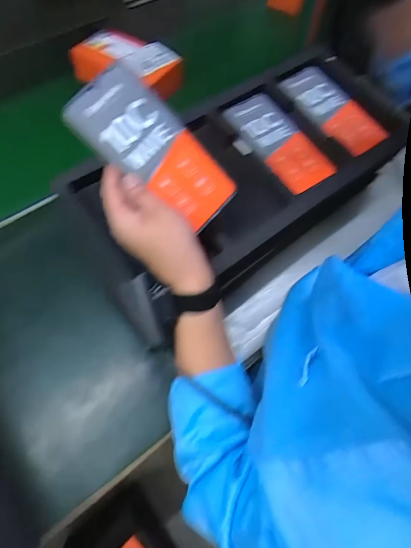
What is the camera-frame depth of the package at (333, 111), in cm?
53.0
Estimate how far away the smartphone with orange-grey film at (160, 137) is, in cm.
35.6
